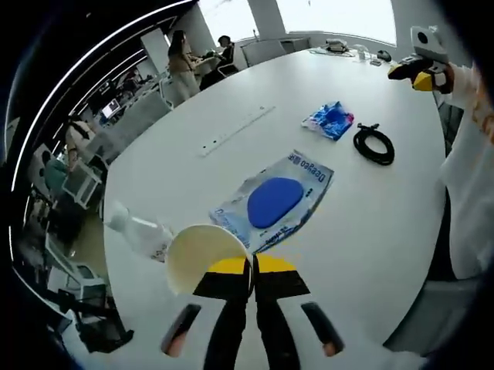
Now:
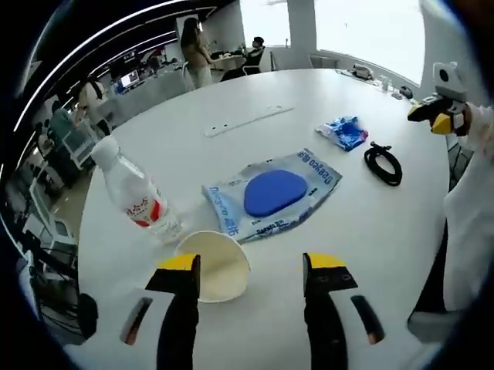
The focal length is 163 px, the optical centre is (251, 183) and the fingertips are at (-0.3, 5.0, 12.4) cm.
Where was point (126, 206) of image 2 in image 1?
[150, 254]
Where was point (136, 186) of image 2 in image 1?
[153, 235]
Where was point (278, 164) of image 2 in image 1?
[272, 173]
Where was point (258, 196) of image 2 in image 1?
[260, 209]
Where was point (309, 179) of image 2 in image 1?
[304, 181]
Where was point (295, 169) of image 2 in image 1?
[288, 173]
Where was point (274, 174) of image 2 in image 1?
[270, 183]
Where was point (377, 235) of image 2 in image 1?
[376, 221]
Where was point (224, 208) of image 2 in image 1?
[232, 227]
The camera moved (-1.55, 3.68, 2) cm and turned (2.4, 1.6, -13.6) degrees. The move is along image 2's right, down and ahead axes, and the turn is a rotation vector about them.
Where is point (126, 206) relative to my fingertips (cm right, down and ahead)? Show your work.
In image 1: (150, 254)
Lens distortion: too large to triangulate
Depth ≈ 13.9 cm
Right of the camera ≈ -13.8 cm
Down from the camera ≈ 2.6 cm
Offset = (right, down, depth) - fingertips = (-13.8, 2.6, 13.9) - (-0.3, 5.0, 12.4) = (-13.5, -2.4, 1.5) cm
Between the fingers? no
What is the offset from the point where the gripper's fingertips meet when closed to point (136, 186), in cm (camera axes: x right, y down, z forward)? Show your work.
In image 1: (153, 235)
Lens distortion: too large to triangulate
Depth ≈ 14.2 cm
Right of the camera ≈ -12.3 cm
Down from the camera ≈ 0.3 cm
Offset = (right, down, depth) - fingertips = (-12.3, 0.3, 14.2) - (-0.3, 5.0, 12.4) = (-12.0, -4.7, 1.8) cm
Between the fingers? no
